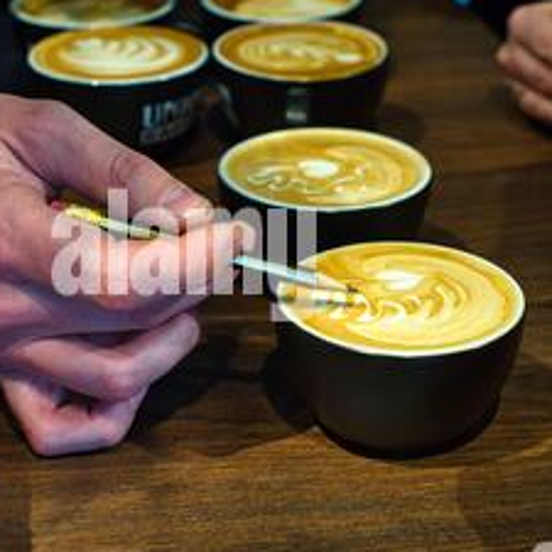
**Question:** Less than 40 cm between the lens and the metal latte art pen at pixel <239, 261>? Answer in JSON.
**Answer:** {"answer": false}

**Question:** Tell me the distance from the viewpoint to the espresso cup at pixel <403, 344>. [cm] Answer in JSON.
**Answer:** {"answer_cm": 74.8}

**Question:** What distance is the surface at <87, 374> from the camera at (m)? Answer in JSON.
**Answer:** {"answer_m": 0.764}

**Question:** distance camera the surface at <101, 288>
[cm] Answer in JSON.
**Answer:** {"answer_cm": 73.3}

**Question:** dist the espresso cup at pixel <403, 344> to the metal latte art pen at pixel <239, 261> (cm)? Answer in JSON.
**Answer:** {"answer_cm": 7.3}

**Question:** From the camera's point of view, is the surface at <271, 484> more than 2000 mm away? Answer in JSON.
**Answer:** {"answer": false}

